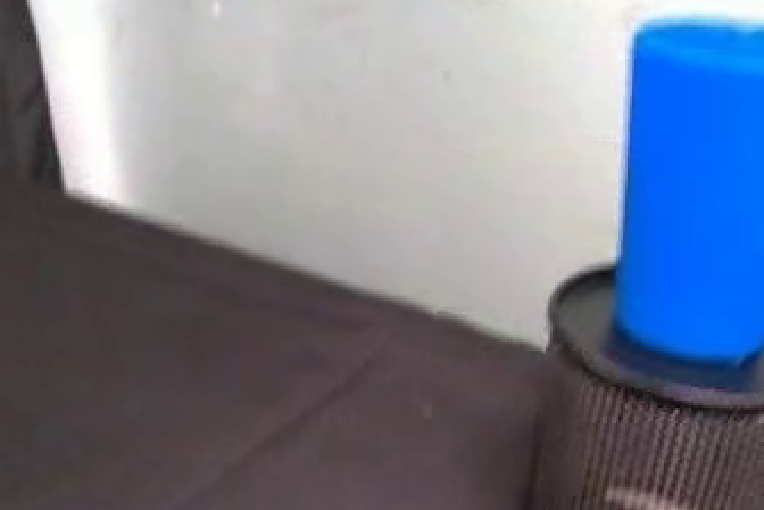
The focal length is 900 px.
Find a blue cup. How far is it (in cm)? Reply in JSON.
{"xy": [744, 112], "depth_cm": 21.0}
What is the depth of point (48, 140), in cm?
90.9
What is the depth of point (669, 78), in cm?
21.8
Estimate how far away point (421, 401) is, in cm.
40.5
